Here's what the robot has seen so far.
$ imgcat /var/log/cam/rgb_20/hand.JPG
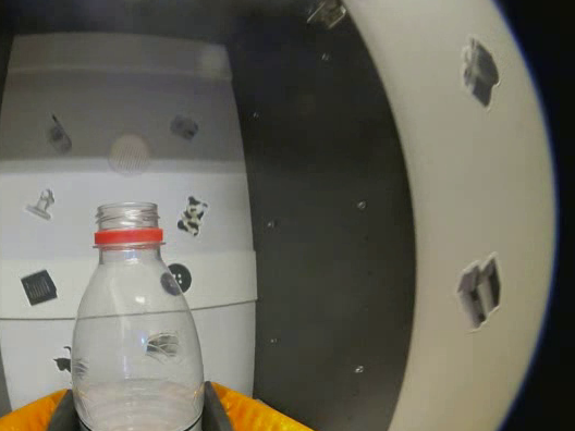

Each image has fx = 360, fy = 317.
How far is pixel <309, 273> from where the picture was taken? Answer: 348 millimeters
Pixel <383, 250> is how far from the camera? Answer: 268 millimeters
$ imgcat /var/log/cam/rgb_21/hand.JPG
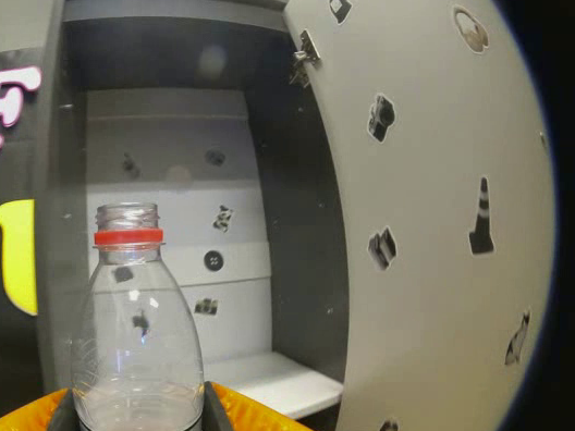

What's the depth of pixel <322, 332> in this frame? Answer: 495 millimeters
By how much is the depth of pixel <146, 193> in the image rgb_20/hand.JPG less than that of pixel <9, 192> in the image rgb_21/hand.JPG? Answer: 253 millimeters
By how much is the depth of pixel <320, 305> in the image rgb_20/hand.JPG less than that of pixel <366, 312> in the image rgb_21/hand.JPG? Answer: 72 millimeters
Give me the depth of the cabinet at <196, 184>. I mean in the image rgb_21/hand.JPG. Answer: 620 millimeters
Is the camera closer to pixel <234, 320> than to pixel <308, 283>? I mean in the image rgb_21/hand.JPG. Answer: no
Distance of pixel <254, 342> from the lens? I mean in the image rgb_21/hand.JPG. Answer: 651 millimeters
